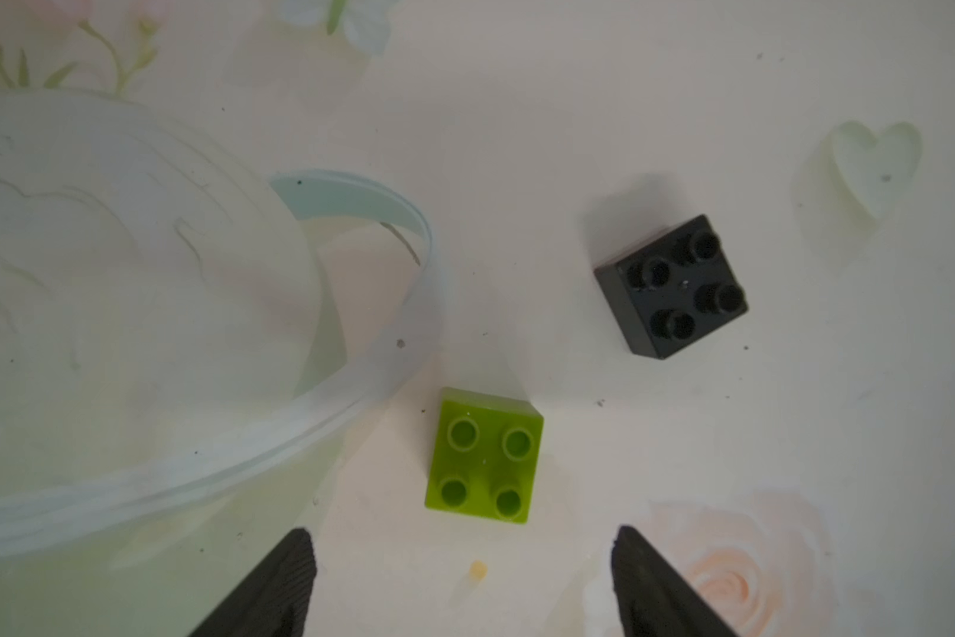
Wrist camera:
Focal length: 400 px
in the frame, does the green brick located at column 484, row 456 sit left or right of the black brick located at column 672, row 285? Left.
Considering only the image's vertical axis, to reach the black brick located at column 672, row 285, which way does the green brick located at column 484, row 456 need to move? Up.
If the camera-carrying gripper advances 3 centimetres, do the fingertips stop short of the point even with the black brick located at column 672, row 285? Yes.
